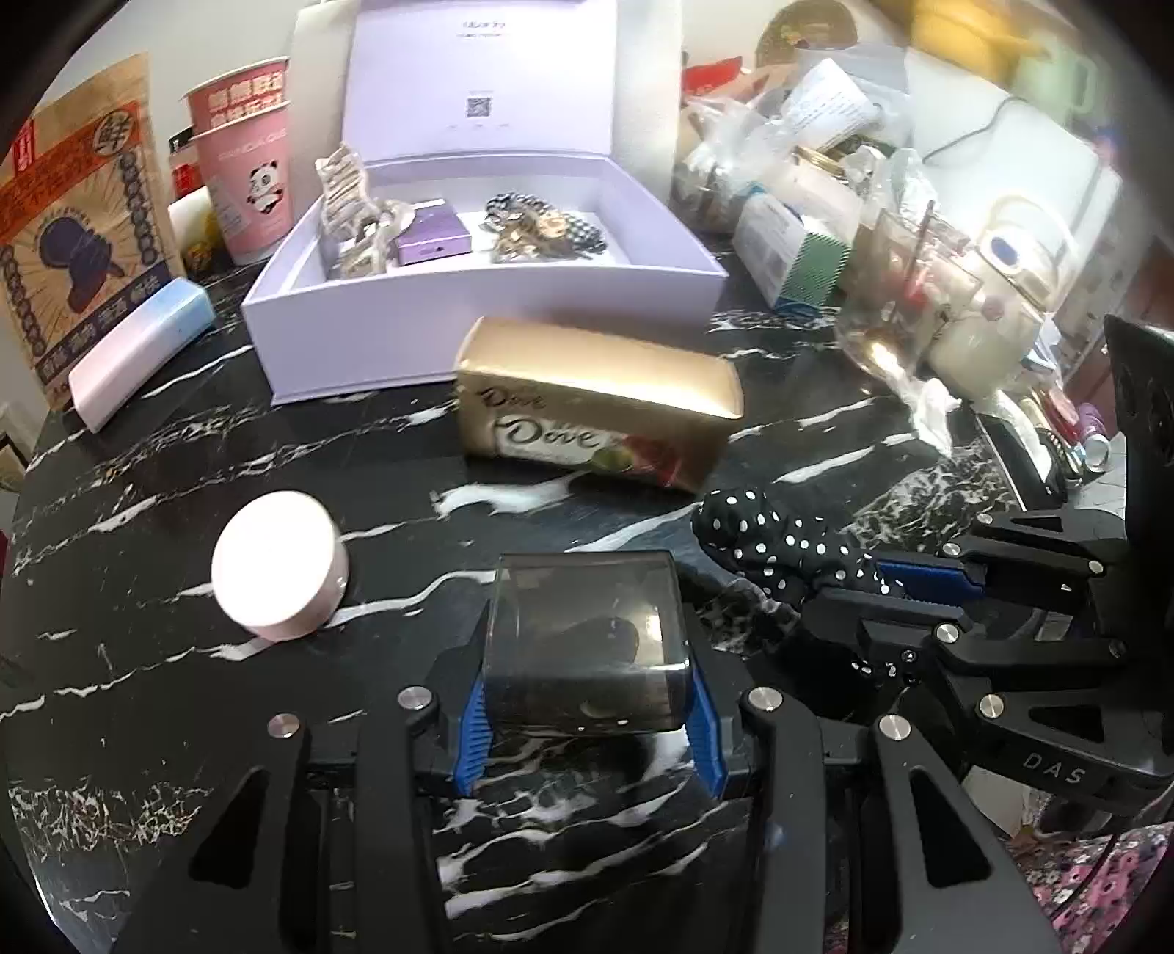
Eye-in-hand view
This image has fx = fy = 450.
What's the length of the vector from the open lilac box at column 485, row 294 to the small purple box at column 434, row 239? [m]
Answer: Just about 0.136 metres.
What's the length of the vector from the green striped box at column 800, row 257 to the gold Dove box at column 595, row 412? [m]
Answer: Just about 0.227 metres.
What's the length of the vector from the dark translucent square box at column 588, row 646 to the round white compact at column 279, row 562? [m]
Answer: Just about 0.105 metres.
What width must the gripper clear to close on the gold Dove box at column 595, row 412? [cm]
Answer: Maybe 5.3 centimetres.
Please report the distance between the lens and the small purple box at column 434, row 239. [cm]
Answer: I'd say 25.7 centimetres.
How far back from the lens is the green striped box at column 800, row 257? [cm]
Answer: About 25.7 centimetres.
